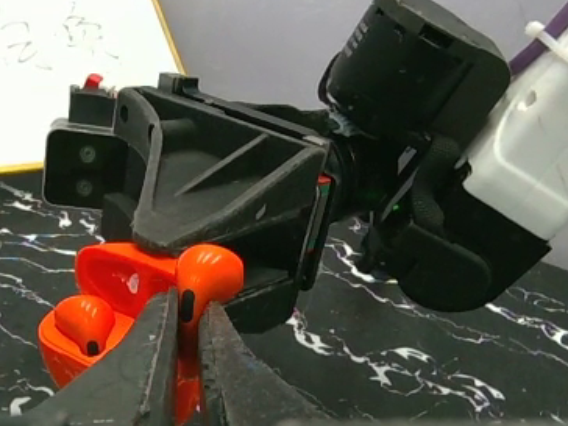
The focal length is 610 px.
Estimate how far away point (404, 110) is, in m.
0.279
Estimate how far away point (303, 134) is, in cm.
23.4
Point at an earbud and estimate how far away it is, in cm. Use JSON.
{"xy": [83, 317], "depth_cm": 16.8}
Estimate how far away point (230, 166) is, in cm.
21.6
